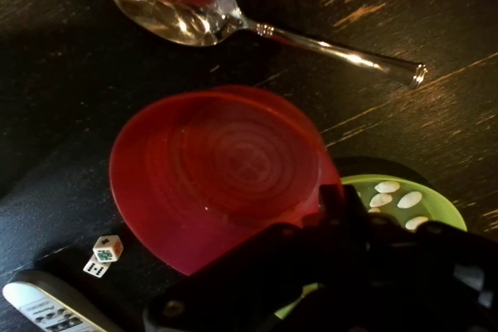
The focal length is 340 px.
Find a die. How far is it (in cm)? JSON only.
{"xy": [108, 248], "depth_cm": 27.7}
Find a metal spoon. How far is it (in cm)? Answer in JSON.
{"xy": [192, 22], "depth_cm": 19.5}
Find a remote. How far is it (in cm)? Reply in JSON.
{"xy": [52, 305], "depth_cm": 29.8}
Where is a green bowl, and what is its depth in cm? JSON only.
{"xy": [435, 208], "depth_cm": 27.9}
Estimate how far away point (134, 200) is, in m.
0.189
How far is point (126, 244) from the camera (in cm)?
29.7
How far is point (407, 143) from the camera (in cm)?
25.7
